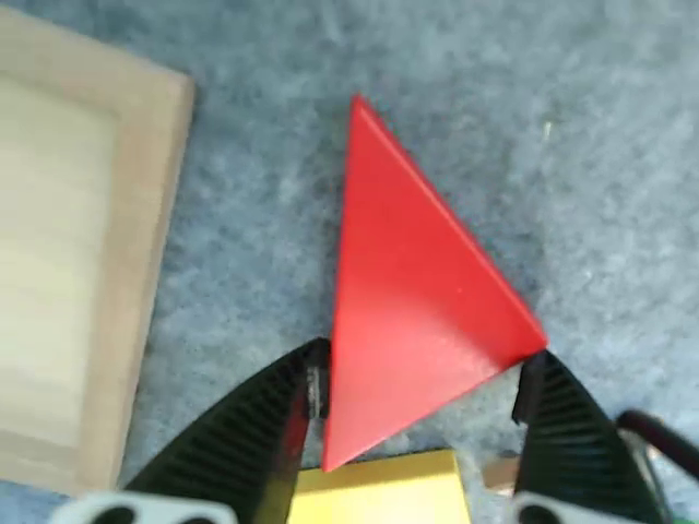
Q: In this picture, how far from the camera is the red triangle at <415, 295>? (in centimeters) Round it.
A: 10 cm, roughly.
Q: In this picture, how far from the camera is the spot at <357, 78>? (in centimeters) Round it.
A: 9 cm, roughly.
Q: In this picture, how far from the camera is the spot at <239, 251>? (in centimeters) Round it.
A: 11 cm, roughly.
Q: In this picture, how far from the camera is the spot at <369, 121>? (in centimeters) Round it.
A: 9 cm, roughly.
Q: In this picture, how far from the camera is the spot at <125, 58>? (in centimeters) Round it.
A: 9 cm, roughly.
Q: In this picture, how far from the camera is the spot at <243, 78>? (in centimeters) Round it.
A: 10 cm, roughly.
